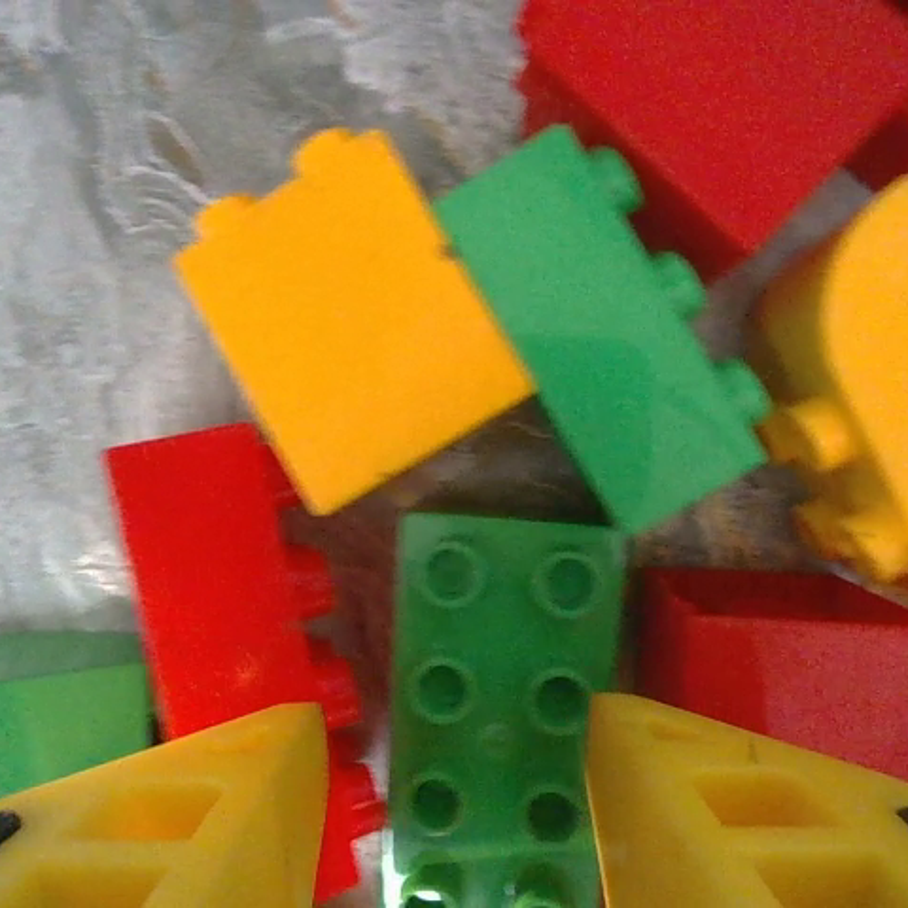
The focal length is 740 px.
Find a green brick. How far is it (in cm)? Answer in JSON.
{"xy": [651, 420], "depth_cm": 8.9}
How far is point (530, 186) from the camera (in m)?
0.090
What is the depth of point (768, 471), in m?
0.119
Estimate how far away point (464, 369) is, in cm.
9.1
